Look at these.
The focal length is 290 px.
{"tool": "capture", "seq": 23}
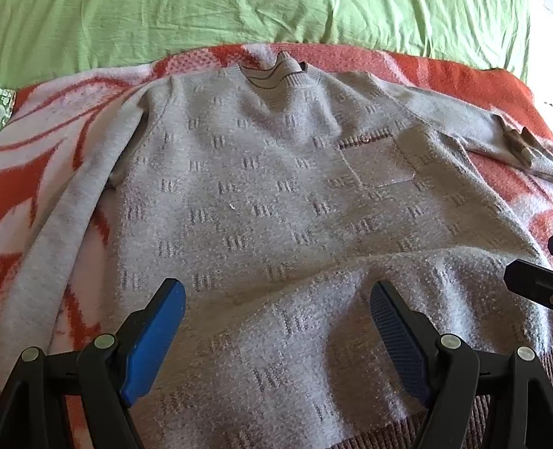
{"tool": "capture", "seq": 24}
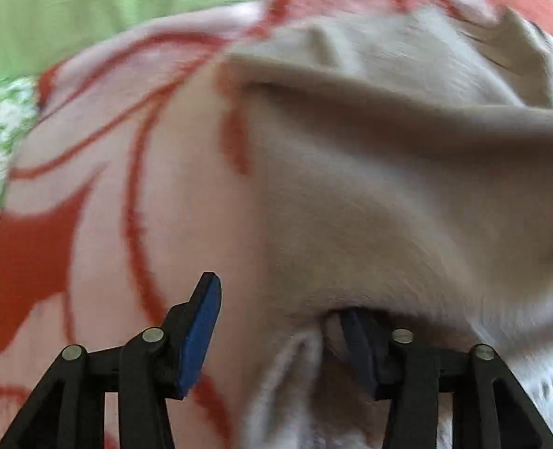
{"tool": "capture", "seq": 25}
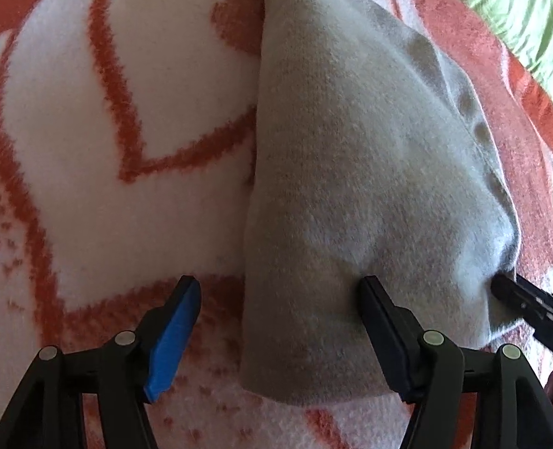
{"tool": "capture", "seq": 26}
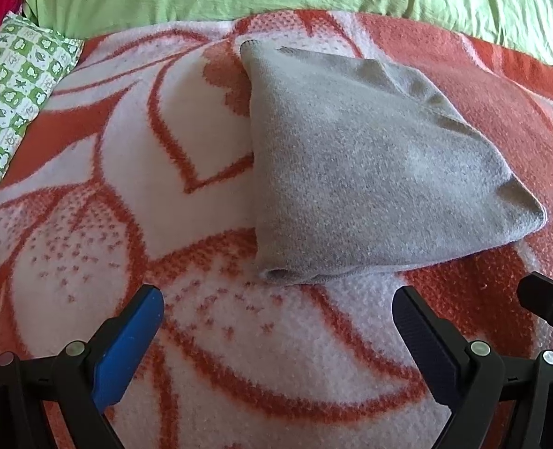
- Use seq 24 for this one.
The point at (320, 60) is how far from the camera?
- The camera is 18.3cm from the point at (320, 60).
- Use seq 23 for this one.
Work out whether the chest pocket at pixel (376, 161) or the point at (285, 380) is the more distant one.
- It's the chest pocket at pixel (376, 161).
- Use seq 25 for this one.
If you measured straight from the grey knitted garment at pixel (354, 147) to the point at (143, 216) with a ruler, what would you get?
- Somewhere around 11.1cm.
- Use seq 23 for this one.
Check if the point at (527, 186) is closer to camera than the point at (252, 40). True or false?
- true
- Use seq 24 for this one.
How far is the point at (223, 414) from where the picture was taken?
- Maybe 13.5cm.
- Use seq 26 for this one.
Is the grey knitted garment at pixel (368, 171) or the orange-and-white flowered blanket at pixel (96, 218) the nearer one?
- Should be the grey knitted garment.
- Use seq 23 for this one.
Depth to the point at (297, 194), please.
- Roughly 32.1cm.
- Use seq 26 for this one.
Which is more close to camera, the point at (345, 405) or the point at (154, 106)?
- The point at (345, 405), I think.
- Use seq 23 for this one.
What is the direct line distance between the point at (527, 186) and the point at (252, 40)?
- Looks like 51.7cm.
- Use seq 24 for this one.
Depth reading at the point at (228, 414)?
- 13.5cm.
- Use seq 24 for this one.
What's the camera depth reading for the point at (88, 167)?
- The camera is 24.6cm from the point at (88, 167).
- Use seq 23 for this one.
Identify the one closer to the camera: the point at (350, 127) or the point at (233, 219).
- The point at (233, 219), by the look of it.
